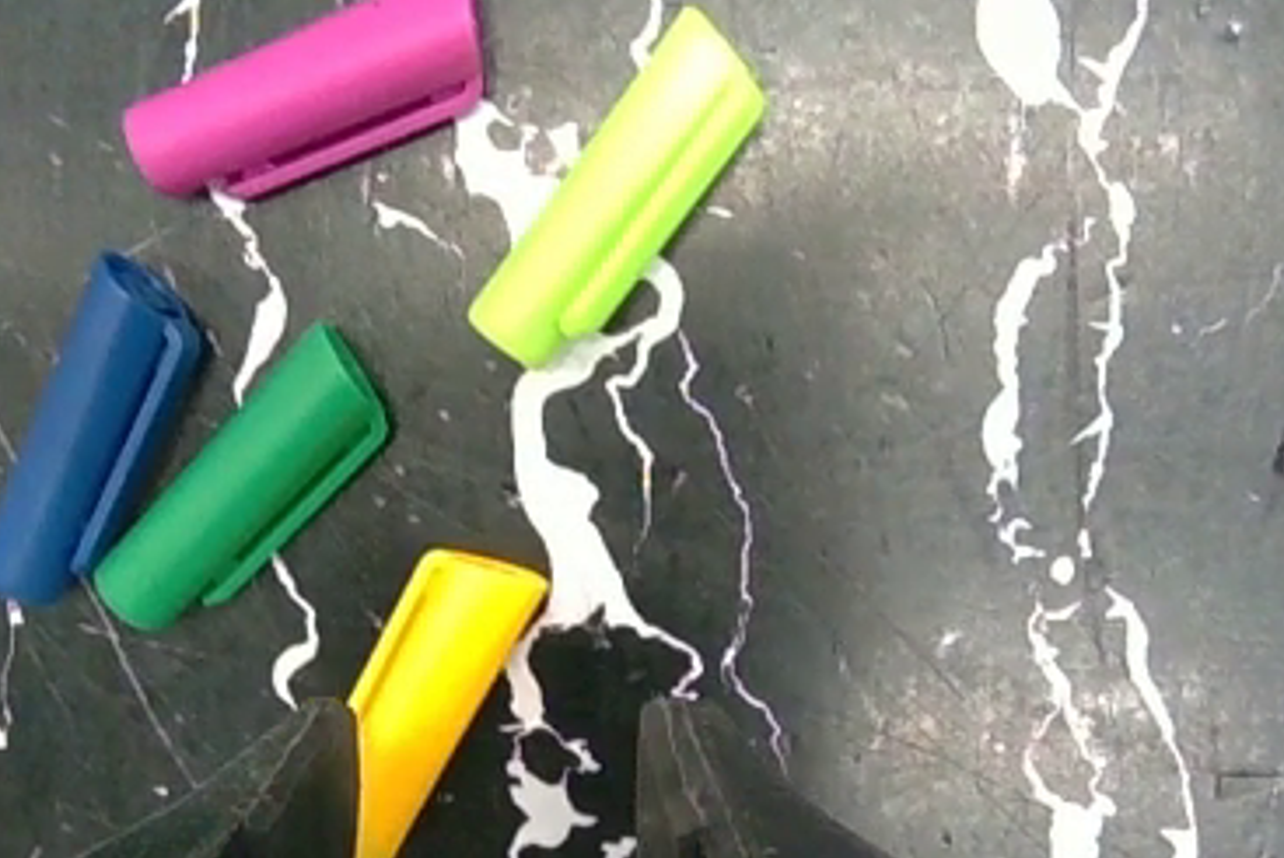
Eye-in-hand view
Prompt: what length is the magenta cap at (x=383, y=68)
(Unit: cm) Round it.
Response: 4cm or so.

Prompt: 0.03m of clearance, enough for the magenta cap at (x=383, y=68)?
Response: Yes.

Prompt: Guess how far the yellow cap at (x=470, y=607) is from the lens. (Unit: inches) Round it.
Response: Close to 6in.

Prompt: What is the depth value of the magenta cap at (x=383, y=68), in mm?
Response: 146mm.

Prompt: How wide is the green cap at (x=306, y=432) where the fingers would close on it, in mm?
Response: Looks like 15mm.

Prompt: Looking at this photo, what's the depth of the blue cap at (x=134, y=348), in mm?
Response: I'd estimate 155mm.

